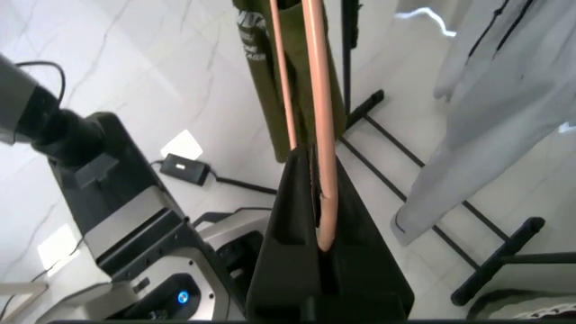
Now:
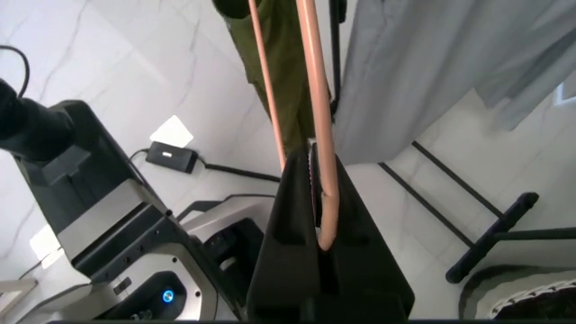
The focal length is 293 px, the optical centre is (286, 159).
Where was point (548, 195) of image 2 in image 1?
[554, 220]
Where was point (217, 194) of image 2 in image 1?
[227, 207]
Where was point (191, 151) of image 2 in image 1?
[203, 164]
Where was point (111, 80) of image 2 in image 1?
[131, 94]
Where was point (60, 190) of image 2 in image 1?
[89, 193]
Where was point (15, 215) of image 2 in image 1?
[32, 220]
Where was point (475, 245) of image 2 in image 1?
[481, 267]
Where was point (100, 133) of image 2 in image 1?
[127, 143]
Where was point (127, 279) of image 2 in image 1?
[146, 279]
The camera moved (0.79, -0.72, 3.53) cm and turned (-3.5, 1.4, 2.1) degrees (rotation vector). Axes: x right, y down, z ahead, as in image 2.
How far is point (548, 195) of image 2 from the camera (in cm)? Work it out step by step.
In image 1: (554, 220)
Lens distortion: small
Corrected for the turn = (554, 220) rotated by (3.5, -1.4, -2.1) degrees = (540, 191)
Disparity in x = 540 - 548 = -8 px, too small to triangulate
Depth by eye ~ 95.4 cm
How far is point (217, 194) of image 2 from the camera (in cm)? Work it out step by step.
In image 1: (227, 207)
Lens distortion: small
Corrected for the turn = (227, 207) rotated by (3.5, -1.4, -2.1) degrees = (222, 191)
Disparity in x = 222 - 217 = 5 px, too small to triangulate
Depth by eye ~ 115.8 cm
